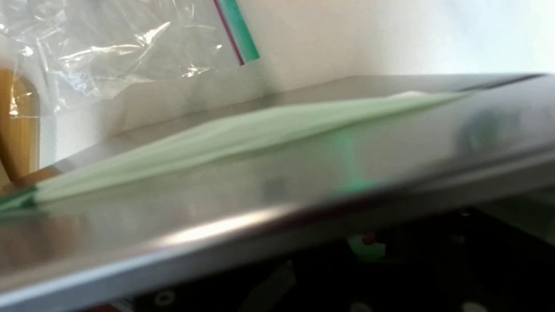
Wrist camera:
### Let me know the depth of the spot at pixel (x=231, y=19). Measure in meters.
about 0.214m

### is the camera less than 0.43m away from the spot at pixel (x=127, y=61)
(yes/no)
yes

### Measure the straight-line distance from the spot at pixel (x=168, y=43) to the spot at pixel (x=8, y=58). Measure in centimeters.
about 10.9cm

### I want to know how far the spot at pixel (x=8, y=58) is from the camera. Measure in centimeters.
about 21.7cm

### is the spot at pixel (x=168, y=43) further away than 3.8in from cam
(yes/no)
yes

